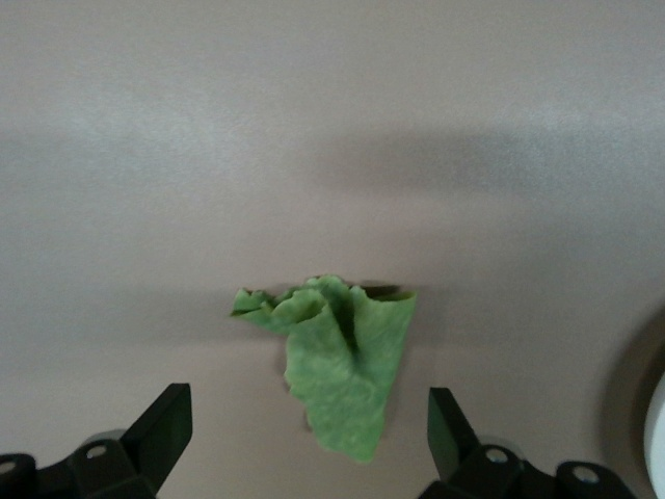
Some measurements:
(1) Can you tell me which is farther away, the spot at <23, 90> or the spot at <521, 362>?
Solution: The spot at <521, 362>.
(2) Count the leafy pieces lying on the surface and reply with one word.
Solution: One
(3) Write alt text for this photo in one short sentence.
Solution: A crinkled green leaf lies on a greyish surface between two black gripper fingers.
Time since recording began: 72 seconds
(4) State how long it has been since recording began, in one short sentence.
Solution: It has been 72 seconds since recording began.
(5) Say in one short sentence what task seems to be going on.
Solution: A gripper seems to be about to pick up a piece of green leaf from a plain surface.
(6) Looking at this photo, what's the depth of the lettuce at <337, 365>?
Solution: About 22.9 cm.
